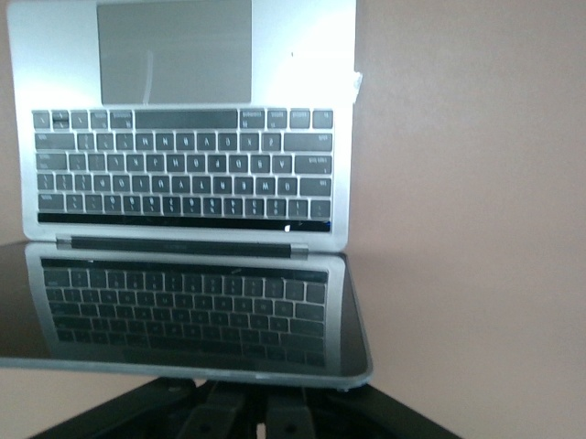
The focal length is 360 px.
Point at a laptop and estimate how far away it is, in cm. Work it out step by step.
Position in the image: (178, 121)
Edge pixels: (17, 126), (351, 126)
Size in the image = 351 - 17 = 334 px
True size: about 30.0 cm
Depth = focal length * true size / size in the image = 360 * 30.0 / 334 = 32.3 cm
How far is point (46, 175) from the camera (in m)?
0.321
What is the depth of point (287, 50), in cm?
28.4
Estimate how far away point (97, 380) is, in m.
0.351
